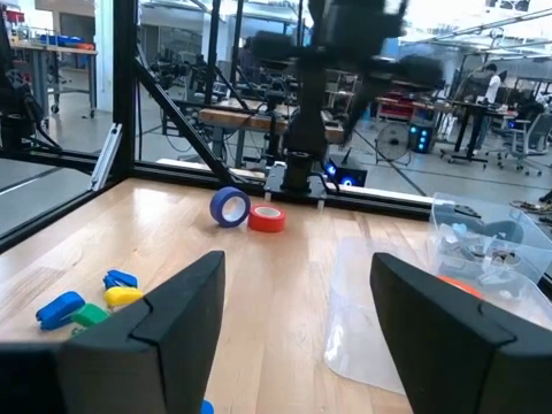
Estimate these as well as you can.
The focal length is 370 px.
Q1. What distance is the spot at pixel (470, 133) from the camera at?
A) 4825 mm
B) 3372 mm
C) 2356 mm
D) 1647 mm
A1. A

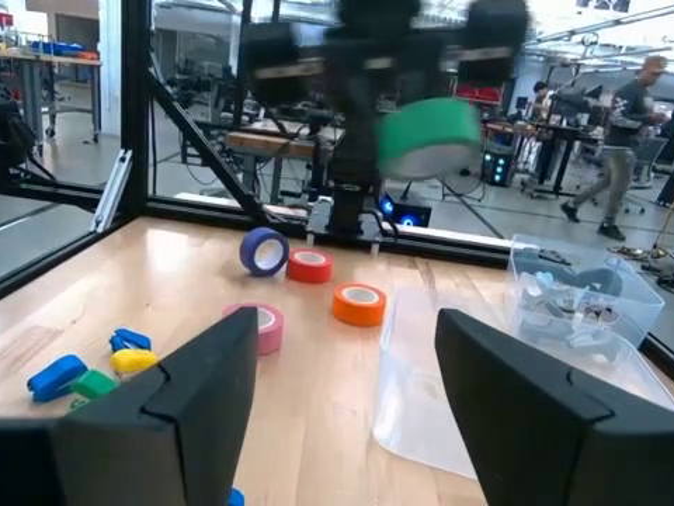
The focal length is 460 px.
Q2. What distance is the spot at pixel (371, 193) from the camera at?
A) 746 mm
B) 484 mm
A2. A

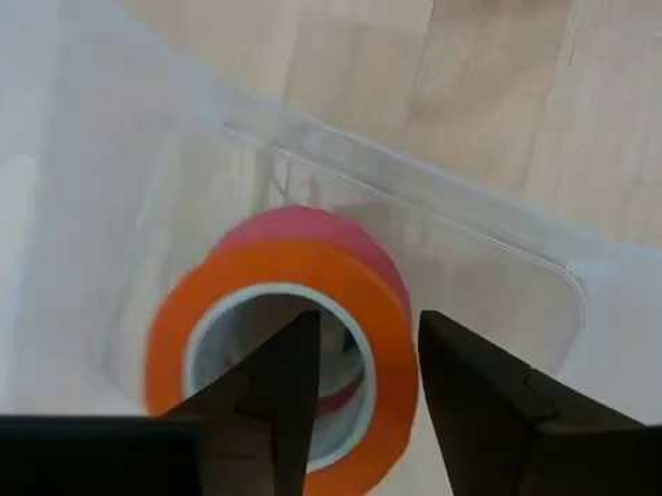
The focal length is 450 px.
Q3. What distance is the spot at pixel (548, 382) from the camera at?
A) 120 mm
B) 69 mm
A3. B

